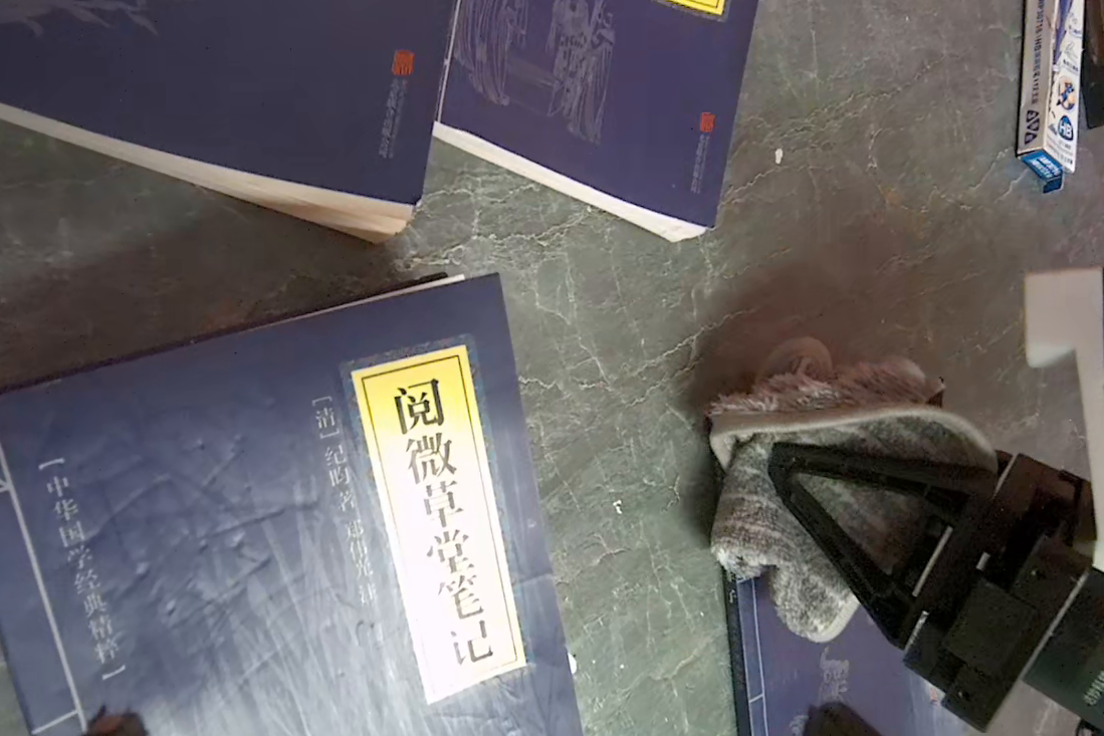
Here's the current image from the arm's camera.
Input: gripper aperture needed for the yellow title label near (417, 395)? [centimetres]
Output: Looks like 3.0 cm.
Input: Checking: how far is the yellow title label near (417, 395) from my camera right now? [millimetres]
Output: The depth is 176 mm.
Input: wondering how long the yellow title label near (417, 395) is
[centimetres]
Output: That's around 9.0 cm.
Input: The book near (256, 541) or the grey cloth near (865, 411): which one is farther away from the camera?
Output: The grey cloth is farther.
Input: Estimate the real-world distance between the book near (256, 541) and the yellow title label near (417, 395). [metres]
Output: I get 0.052 m.
